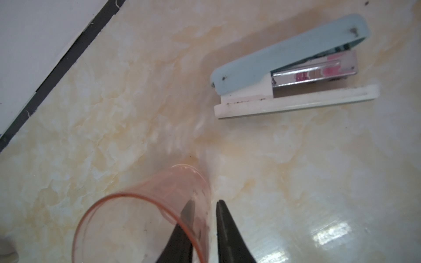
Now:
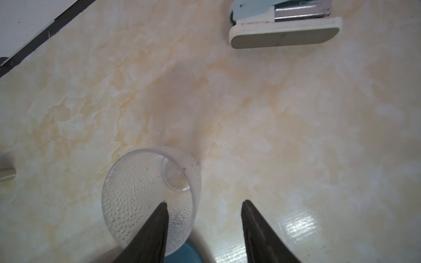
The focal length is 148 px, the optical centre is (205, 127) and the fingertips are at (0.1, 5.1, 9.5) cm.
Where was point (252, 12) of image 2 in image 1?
[241, 85]
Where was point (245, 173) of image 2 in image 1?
out of view
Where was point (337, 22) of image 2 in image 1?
[371, 93]
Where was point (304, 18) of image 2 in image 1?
[317, 84]
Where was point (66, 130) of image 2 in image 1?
[56, 215]
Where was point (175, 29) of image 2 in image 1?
[153, 97]
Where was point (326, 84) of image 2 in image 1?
[358, 159]
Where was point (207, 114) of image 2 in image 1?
[201, 200]
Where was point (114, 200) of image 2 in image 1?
out of view
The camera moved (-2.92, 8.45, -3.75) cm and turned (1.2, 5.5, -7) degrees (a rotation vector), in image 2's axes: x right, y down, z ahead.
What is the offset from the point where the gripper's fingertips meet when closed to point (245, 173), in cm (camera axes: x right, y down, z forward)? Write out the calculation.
Match in image 1: out of view, so can't triangulate
Estimated depth ~ 17.5 cm
Right of the camera ~ 4.7 cm
Down from the camera ~ 5.2 cm
Offset = (right, down, depth) - fingertips = (4.7, 5.2, 17.5) - (0.1, 5.1, 9.5) = (4.6, 0.1, 8.0) cm
Is that point where the fingertips would close? no
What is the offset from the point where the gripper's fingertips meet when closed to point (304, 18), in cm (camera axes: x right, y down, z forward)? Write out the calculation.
Match in image 1: (317, 84)
Lens distortion: small
Corrected for the turn = (317, 84) rotated by (-1.2, -5.5, 7) degrees = (299, 102)
Shift in y = 102 - 18 = 84 px
Pixels from centre = 102 - 127 = -25 px
Depth = (focal length * move down - pixels from centre * move ahead) / shift = (148 * 8.45 - (-25) * (-3.75)) / 84 = (1250.6 - 93.75) / 84 = 1156.85 / 84 = 13.8 cm
Right of the camera ~ 9.3 cm
Down from the camera ~ -9.5 cm
Offset = (right, down, depth) - fingertips = (9.3, -9.5, 13.8) - (0.1, 5.1, 9.5) = (9.2, -14.6, 4.3) cm
Is that point where the fingertips would close? no
